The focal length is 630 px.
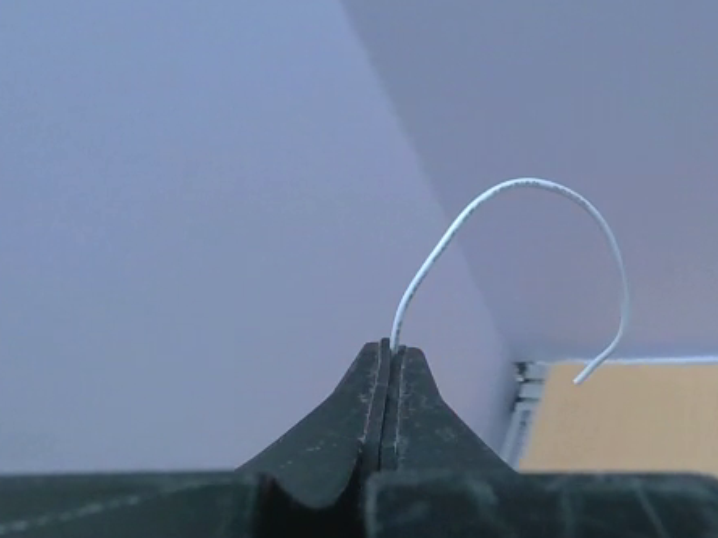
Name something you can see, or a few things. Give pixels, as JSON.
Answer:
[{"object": "white wire", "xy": [527, 183]}]

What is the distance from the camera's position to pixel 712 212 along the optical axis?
543mm

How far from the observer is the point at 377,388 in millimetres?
112

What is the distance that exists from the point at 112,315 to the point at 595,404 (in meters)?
0.519

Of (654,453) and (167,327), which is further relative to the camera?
(654,453)

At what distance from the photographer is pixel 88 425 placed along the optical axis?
1.134 ft

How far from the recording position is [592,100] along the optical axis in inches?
20.64

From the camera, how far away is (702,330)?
637 millimetres

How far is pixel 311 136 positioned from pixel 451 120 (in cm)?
15.6

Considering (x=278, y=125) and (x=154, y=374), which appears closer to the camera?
(x=154, y=374)

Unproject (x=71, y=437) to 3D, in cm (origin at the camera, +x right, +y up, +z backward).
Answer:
(-14.7, -8.7, -33.8)

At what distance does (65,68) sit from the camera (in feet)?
1.162

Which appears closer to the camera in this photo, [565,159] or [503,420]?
[565,159]

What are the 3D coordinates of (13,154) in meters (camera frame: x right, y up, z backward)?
(-0.169, 0.056, -0.329)

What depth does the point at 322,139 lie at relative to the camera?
0.529 m

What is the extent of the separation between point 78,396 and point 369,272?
27.8 cm

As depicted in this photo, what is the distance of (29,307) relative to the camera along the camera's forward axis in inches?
12.91

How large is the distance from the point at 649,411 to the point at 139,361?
20.14 inches
